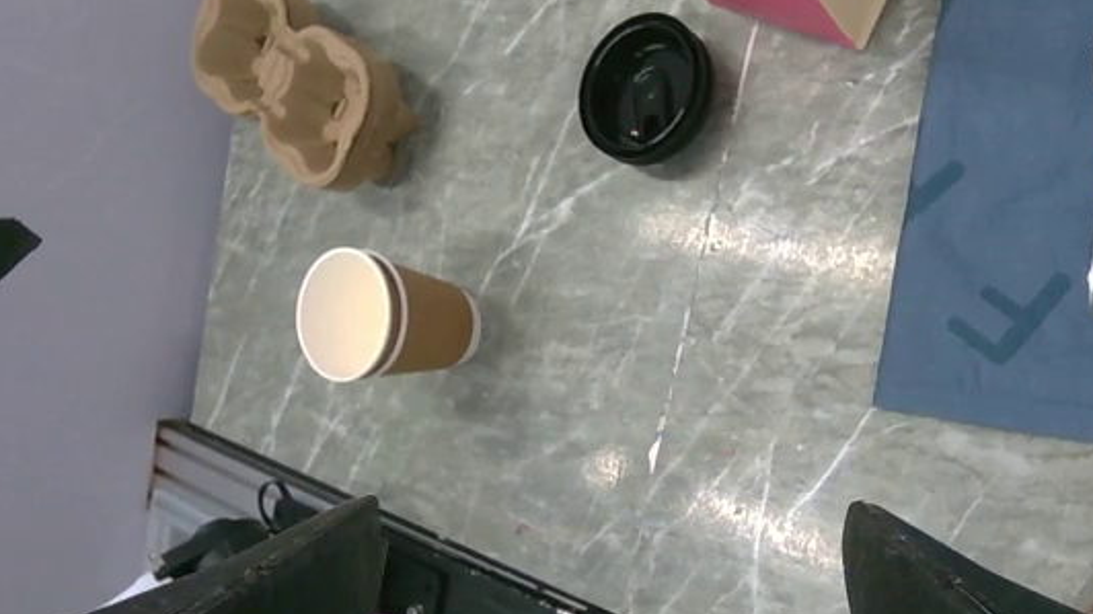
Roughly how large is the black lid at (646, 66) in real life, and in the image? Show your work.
Real size ≈ 9.1 cm
Endpoints: (646, 15), (646, 163)
Size in the image = 163 - 15 = 148 px
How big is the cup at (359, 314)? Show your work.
Real size ≈ 12.4 cm
Endpoints: (296, 314), (477, 314)
Size in the image = 477 - 296 = 181 px
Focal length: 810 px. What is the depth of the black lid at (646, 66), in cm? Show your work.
Distance from the camera = focal length × real size / size in the image = 810 × 9.1 / 148 = 49.8 cm
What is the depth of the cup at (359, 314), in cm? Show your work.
Distance from the camera = focal length × real size / size in the image = 810 × 12.4 / 181 = 55.5 cm
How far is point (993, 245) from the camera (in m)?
0.43
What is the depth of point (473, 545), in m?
0.62
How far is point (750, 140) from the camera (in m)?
0.50
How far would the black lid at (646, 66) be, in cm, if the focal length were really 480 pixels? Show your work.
Distance from the camera = focal length × real size / size in the image = 480 × 9.1 / 148 = 29.5 cm
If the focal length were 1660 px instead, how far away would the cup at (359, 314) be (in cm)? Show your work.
Distance from the camera = focal length × real size / size in the image = 1660 × 12.4 / 181 = 113.7 cm
